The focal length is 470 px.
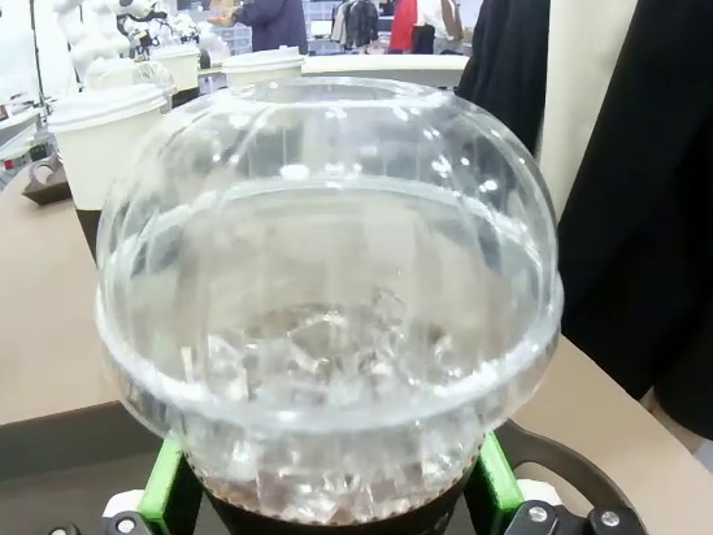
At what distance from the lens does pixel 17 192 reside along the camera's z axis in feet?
2.159

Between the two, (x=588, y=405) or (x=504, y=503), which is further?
(x=588, y=405)

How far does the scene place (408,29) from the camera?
525.4 cm

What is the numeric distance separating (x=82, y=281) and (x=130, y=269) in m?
0.381

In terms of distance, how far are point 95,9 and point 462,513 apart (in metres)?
2.721

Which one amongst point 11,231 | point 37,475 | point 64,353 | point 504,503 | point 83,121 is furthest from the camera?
point 11,231

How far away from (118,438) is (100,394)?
6.1cm

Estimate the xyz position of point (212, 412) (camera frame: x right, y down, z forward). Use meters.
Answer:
(-0.022, 0.022, 0.068)

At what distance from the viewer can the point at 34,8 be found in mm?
1896

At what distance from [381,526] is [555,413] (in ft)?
0.636

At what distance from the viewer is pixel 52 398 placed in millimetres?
260

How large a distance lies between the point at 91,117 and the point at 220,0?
6251 millimetres

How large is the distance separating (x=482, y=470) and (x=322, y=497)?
0.150 ft

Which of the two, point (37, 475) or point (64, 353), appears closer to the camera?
point (37, 475)

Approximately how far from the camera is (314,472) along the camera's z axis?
2.82 inches

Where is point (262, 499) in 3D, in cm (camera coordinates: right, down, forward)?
(-1.8, 4.2, 7.8)

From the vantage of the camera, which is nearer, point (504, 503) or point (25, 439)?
point (504, 503)

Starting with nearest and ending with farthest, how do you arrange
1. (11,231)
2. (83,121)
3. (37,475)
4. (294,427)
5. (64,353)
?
1. (294,427)
2. (37,475)
3. (83,121)
4. (64,353)
5. (11,231)

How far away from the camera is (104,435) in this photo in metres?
0.216

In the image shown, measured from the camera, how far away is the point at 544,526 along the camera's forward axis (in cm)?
7.8

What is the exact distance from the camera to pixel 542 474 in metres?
0.196

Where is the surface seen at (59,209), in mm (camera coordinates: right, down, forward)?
(-415, -85, 563)

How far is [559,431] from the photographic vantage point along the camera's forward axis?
0.229 metres
